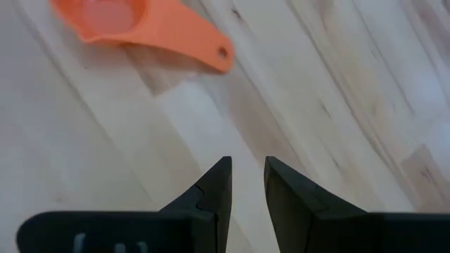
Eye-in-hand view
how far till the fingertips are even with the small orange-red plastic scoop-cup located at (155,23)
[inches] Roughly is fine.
around 3 inches

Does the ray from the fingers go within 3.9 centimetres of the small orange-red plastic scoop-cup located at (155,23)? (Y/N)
N

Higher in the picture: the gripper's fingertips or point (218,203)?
the gripper's fingertips

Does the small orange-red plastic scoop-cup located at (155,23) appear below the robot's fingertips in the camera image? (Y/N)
N

